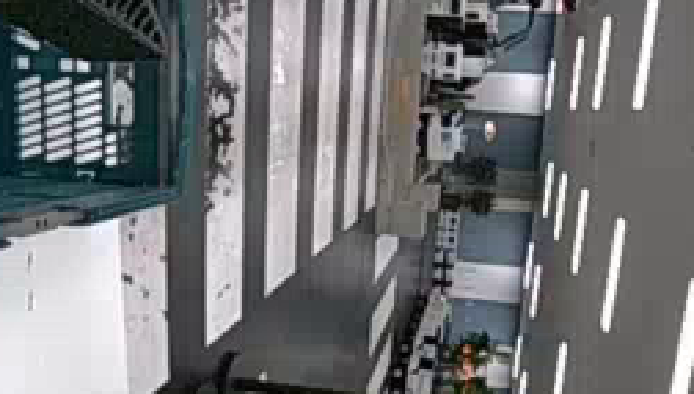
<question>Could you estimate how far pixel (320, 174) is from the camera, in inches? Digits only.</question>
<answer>169.2</answer>
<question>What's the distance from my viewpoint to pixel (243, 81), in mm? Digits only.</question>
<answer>2851</answer>
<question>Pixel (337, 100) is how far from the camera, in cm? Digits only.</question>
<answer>458.0</answer>
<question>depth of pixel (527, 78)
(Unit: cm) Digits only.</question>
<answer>1355.9</answer>
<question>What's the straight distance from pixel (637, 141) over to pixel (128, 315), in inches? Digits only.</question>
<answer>215.1</answer>
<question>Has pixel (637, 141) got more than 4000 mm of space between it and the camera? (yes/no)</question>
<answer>yes</answer>
